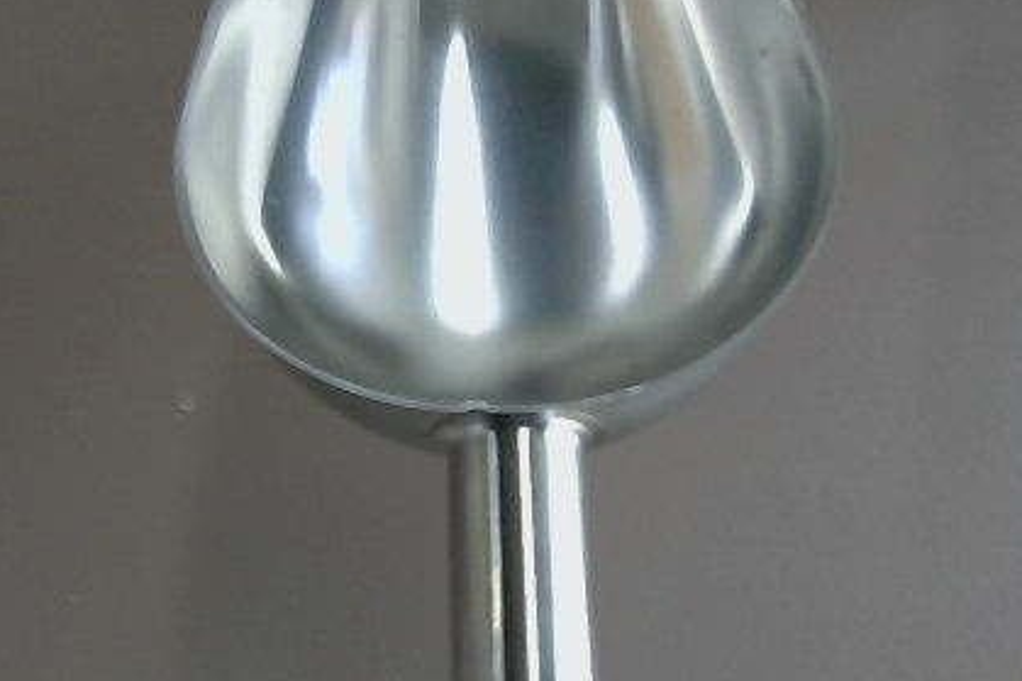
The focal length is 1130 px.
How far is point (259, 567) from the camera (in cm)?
37.0
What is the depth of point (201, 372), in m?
0.368
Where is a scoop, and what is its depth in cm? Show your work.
Pixel: (508, 152)
Edges: (183, 216), (700, 376)
Size in pixels = sqrt((700 - 183)**2 + (376 - 216)**2) = 541 px
Real size ~ 6.1 cm
Distance = focal length * real size / size in pixels = 1130 * 6.1 / 541 = 12.7 cm
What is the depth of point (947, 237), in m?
0.364
